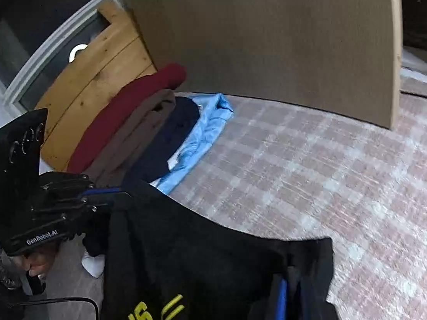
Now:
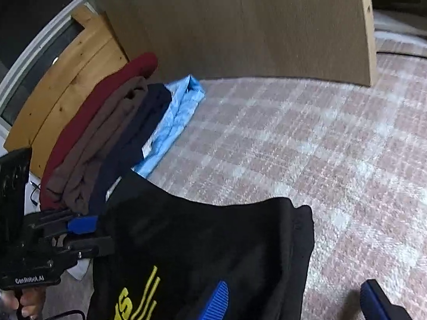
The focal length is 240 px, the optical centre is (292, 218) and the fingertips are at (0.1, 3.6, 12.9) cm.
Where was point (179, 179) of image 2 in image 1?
[208, 196]
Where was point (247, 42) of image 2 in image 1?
[282, 69]
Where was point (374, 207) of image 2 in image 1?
[384, 245]
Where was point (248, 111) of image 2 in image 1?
[276, 138]
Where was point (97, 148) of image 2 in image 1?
[124, 158]
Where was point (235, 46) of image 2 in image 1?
[269, 70]
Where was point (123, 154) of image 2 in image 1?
[150, 165]
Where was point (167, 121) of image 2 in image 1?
[195, 137]
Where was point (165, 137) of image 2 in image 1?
[192, 152]
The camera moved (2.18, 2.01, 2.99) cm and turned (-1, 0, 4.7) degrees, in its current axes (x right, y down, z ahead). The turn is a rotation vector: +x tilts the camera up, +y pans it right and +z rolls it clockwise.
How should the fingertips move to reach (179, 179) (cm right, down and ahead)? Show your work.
In image 1: (208, 196)
Lens distortion: too large to triangulate
Estimated depth ≈ 24.0 cm
Right of the camera ≈ -12.4 cm
Down from the camera ≈ -4.3 cm
Offset = (right, down, depth) - fingertips = (-12.4, -4.3, 24.0) - (0.1, 3.6, 12.9) = (-12.5, -7.9, 11.1) cm
Would the fingertips close on that exact spot? no
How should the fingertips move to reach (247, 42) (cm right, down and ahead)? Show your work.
In image 1: (282, 69)
Lens distortion: too large to triangulate
Estimated depth ≈ 20.9 cm
Right of the camera ≈ -5.0 cm
Down from the camera ≈ -19.6 cm
Offset = (right, down, depth) - fingertips = (-5.0, -19.6, 20.9) - (0.1, 3.6, 12.9) = (-5.1, -23.2, 8.0) cm
Would the fingertips close on that exact spot? no
